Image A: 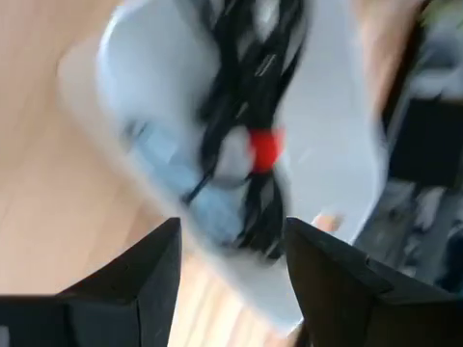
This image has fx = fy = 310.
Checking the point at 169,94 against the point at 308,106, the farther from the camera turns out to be the point at 308,106.
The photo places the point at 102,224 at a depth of 0.179 m.
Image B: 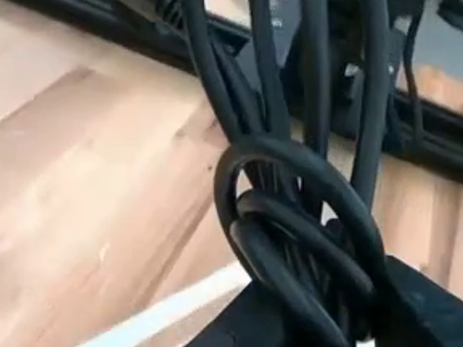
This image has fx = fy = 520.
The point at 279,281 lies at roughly 0.085 m from the camera.
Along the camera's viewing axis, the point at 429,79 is 0.491 m out.
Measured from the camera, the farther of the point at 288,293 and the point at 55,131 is the point at 55,131.
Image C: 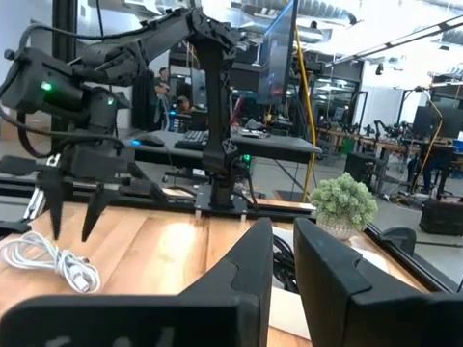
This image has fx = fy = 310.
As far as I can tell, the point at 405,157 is 3.771 m from the camera.
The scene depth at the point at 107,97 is 0.444 m.
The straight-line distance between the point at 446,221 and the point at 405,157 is 0.963 m.
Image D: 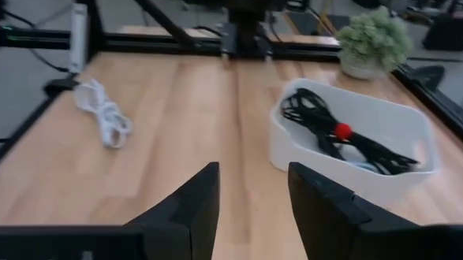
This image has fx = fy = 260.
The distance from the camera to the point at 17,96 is 0.488 m.
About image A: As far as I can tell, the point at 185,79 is 0.199 m from the camera.
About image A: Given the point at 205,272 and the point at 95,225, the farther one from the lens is the point at 205,272.
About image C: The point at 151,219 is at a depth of 0.697 m.
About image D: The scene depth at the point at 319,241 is 0.077 m.
